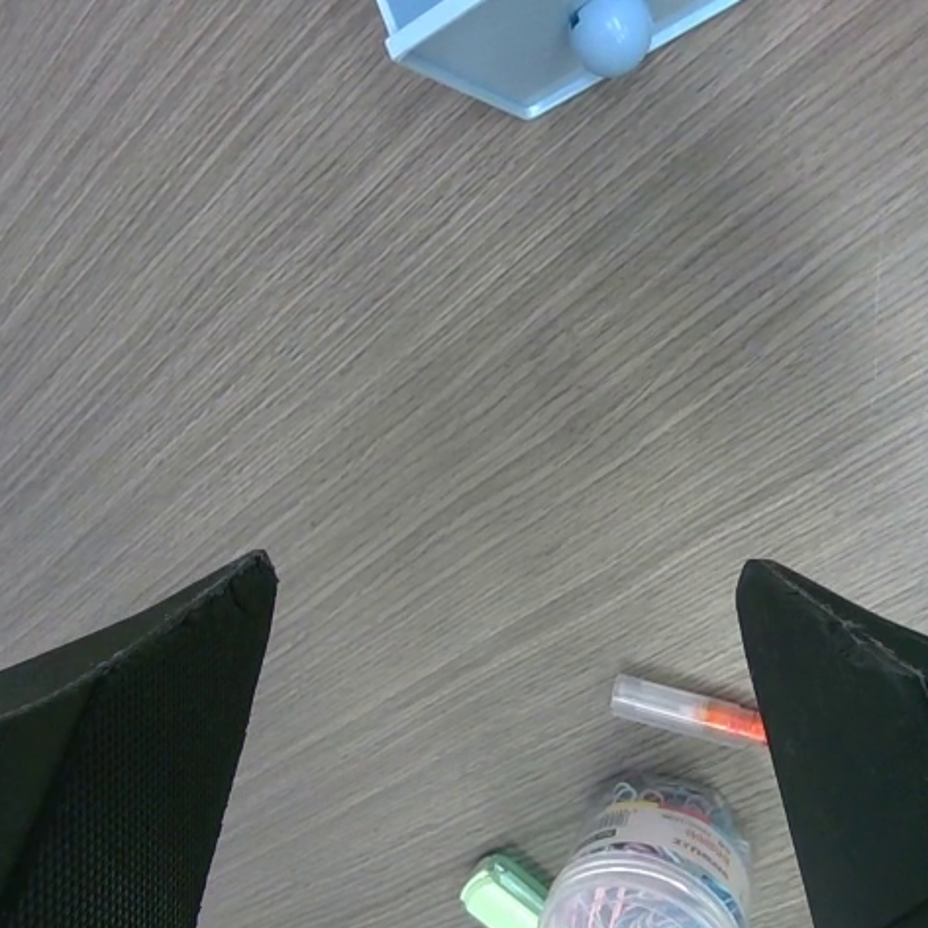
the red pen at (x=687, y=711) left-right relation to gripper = Right
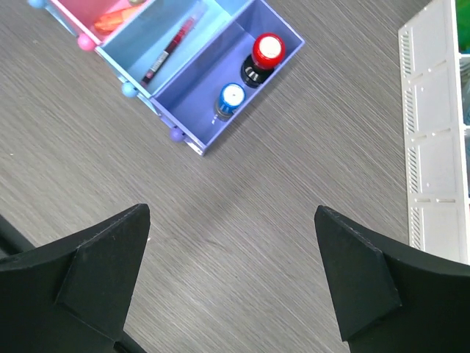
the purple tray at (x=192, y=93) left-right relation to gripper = Left
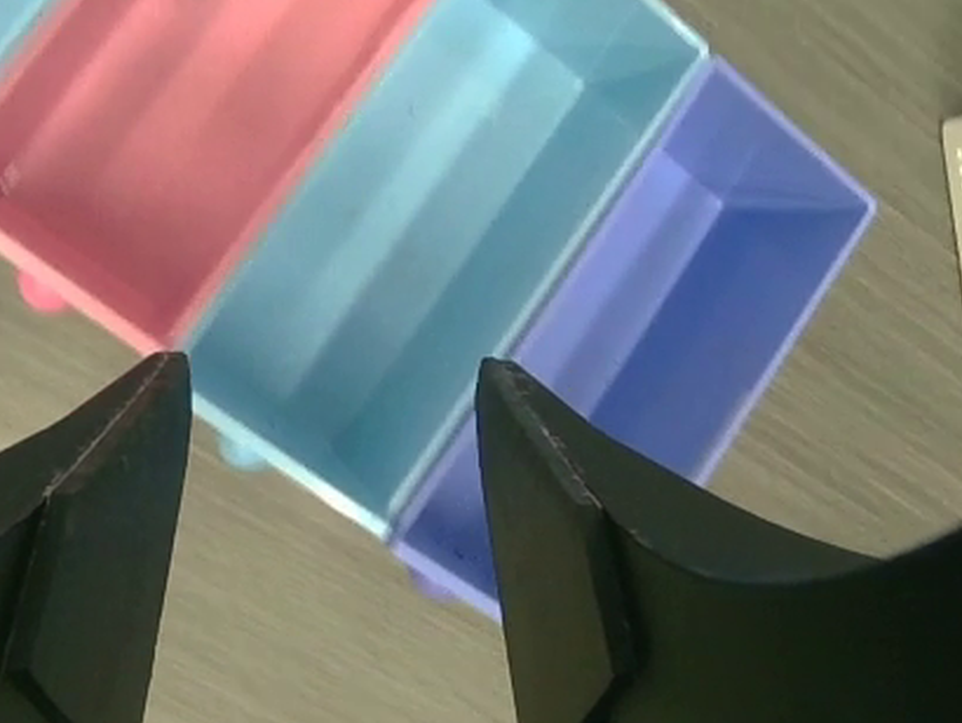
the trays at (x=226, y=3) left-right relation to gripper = Left
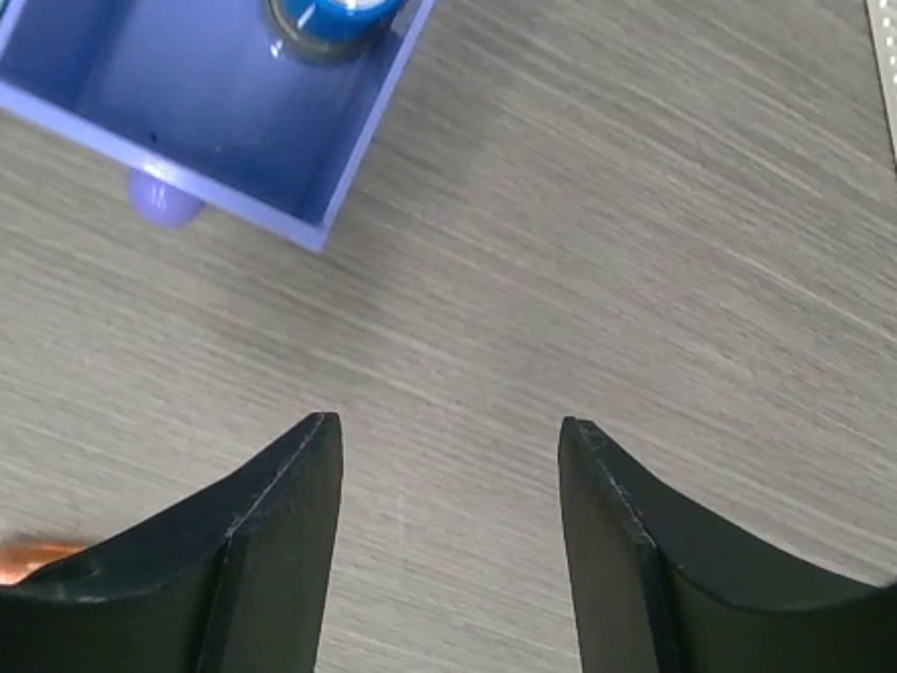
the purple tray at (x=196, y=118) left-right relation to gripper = Left
